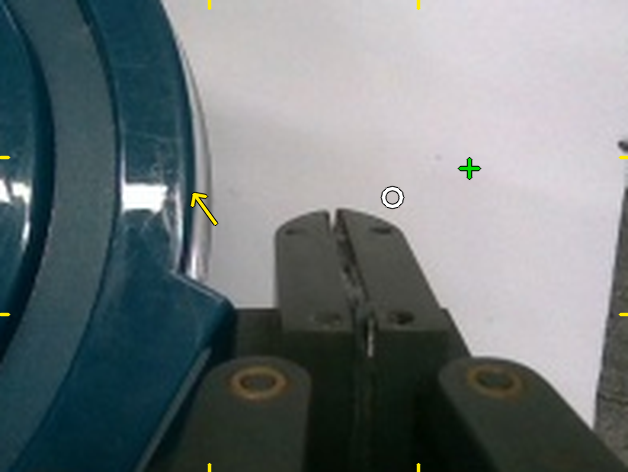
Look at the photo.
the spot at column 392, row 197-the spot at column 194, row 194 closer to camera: the spot at column 194, row 194
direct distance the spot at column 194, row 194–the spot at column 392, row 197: 9.2 cm
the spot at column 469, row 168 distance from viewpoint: 17.7 cm
